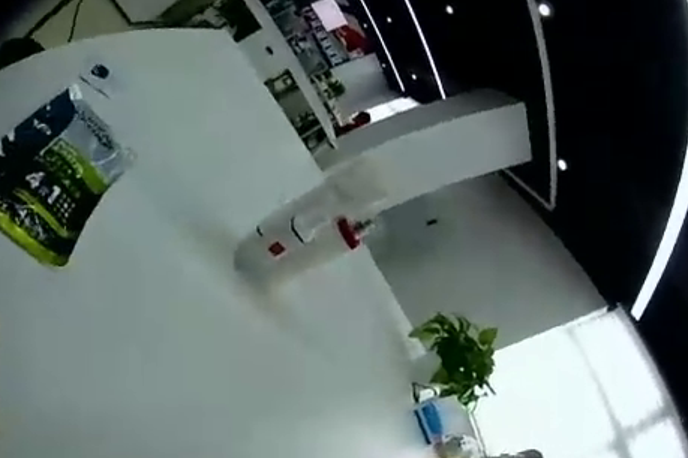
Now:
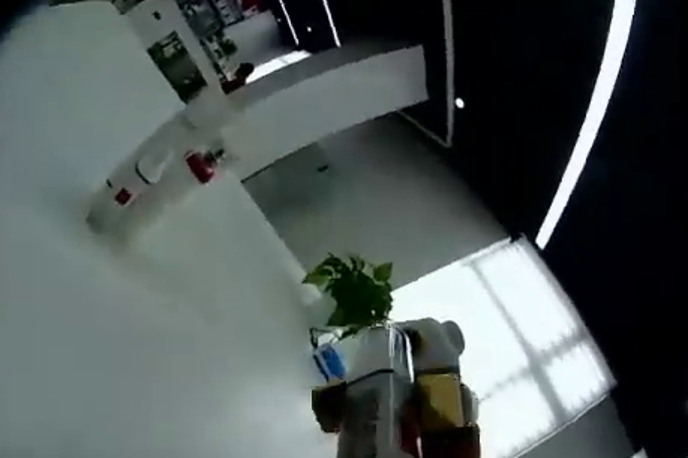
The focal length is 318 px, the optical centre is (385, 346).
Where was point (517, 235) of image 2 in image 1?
[614, 305]
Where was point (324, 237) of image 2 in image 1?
[428, 289]
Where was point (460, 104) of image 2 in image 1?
[563, 166]
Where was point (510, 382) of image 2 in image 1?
[594, 455]
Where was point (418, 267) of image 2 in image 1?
[520, 330]
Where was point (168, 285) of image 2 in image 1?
[304, 332]
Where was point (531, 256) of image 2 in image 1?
[626, 327]
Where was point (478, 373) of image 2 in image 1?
[565, 445]
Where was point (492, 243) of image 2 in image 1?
[590, 311]
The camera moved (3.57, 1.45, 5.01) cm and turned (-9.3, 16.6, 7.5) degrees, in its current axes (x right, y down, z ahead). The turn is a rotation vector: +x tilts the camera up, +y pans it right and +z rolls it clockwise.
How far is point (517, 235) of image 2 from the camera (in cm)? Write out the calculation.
Match in image 1: (614, 305)
Lens distortion: too large to triangulate
Estimated depth ~ 272.3 cm
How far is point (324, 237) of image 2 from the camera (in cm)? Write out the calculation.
Match in image 1: (428, 289)
Lens distortion: small
Corrected for the turn = (428, 289) rotated by (9.3, -16.6, -7.5) degrees = (323, 234)
Shift in y = 234 - 237 = -3 px, too small to triangulate
Estimated depth ~ 280.7 cm
